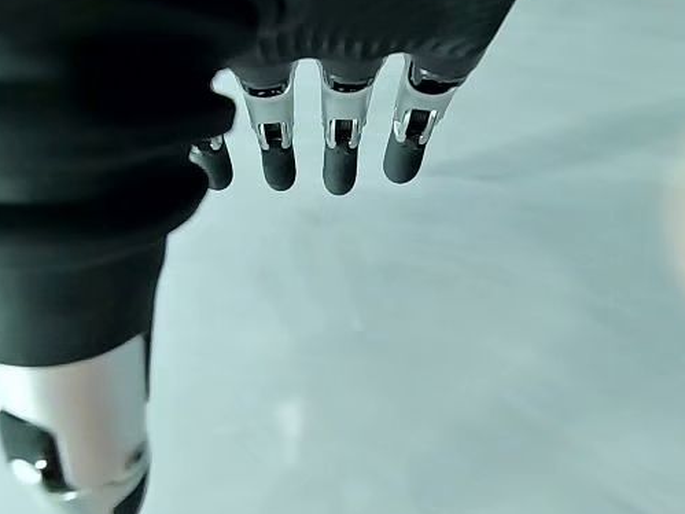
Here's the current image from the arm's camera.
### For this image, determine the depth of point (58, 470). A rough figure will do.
7 centimeters.

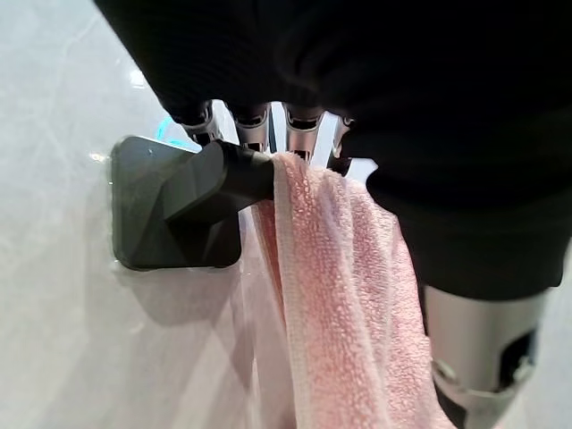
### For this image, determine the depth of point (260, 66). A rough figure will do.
7 centimeters.

